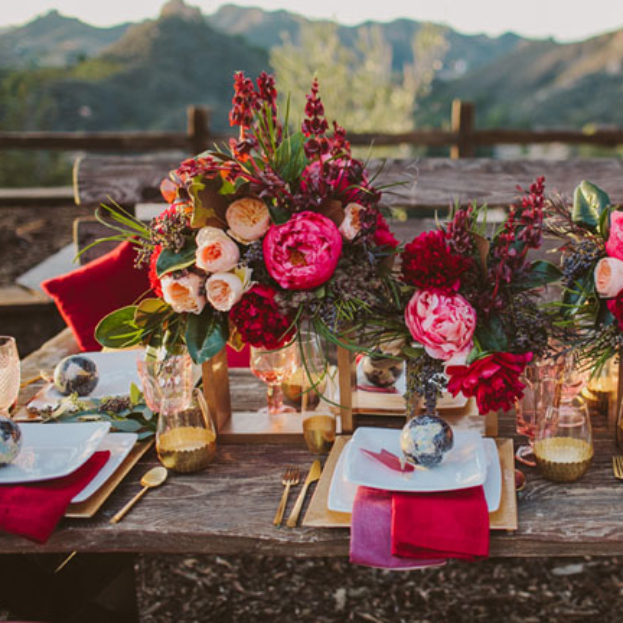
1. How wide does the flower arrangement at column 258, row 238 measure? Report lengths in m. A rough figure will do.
0.5 m
